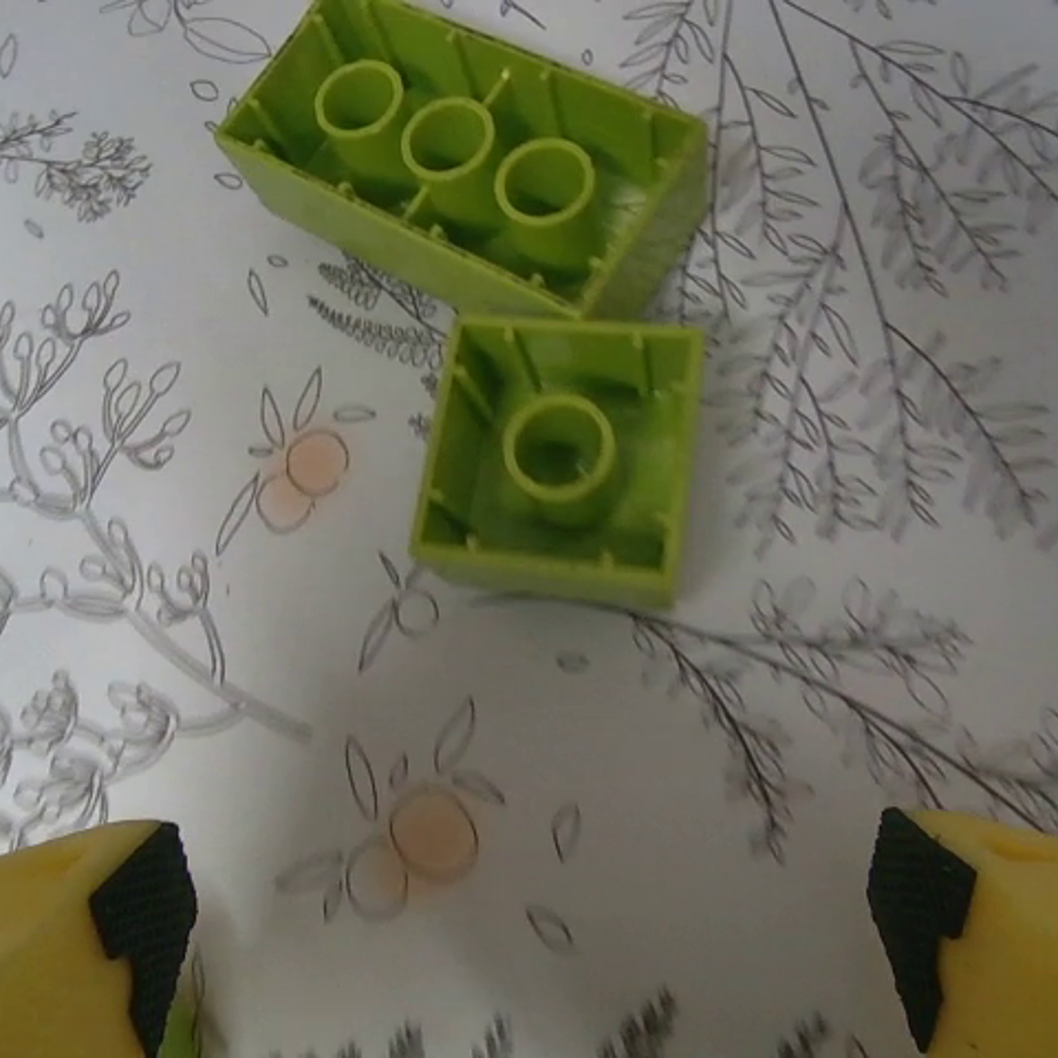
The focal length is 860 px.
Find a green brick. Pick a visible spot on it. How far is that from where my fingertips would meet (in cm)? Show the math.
Where the fingertips would meet: pixel (530, 856), depth ≈ 9.3 cm
Green brick: pixel (492, 175), depth ≈ 11.9 cm
Ahead = object depth − fingertip depth = 11.9 − 9.3 = 2.6 cm
Right of the fingertips ≈ -0.5 cm
Down from the fingertips ≈ -8.4 cm
Distance = √(ahead² + right² + down²) = √(2.6² + (-0.5)² + (-8.4)²) = 8.8 cm
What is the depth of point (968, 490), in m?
0.114
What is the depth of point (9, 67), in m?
0.169
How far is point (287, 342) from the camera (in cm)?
14.0
